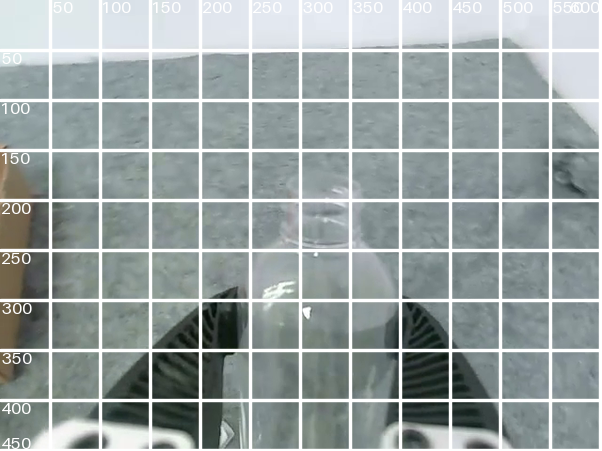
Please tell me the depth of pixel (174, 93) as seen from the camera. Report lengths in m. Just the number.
0.430
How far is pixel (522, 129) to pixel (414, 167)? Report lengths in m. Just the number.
0.142
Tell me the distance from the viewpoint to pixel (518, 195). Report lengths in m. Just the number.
0.391
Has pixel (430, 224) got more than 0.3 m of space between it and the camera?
Yes
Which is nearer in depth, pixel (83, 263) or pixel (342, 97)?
pixel (83, 263)
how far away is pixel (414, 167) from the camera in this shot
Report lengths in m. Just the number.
0.400
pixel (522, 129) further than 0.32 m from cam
Yes
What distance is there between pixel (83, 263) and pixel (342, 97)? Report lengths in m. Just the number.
0.296
